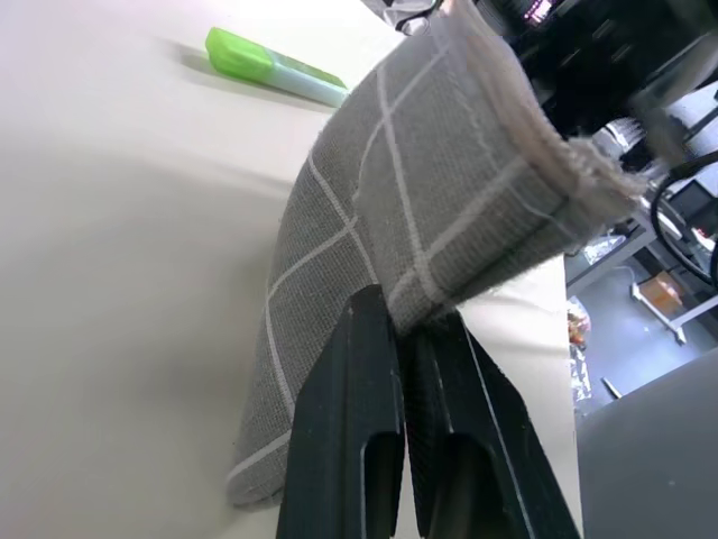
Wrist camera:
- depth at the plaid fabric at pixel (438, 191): 2.8 in
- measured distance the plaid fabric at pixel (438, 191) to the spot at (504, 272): 0.7 in
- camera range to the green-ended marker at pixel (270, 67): 11.9 in
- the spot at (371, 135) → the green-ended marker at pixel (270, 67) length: 9.1 in
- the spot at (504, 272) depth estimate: 2.6 in
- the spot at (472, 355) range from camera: 2.6 in
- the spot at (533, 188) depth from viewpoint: 2.3 in
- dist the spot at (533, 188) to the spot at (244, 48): 11.1 in
